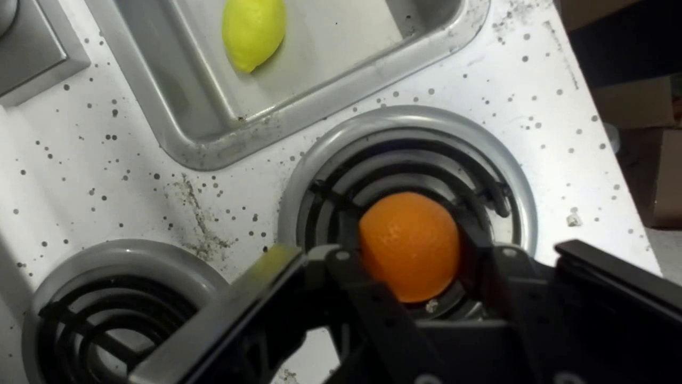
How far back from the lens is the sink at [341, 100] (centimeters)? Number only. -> 21.3
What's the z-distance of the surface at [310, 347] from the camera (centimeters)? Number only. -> 24.2
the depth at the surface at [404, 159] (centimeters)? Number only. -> 21.0
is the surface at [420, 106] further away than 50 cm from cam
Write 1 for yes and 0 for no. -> 0
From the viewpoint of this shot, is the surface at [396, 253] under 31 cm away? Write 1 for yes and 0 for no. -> 1
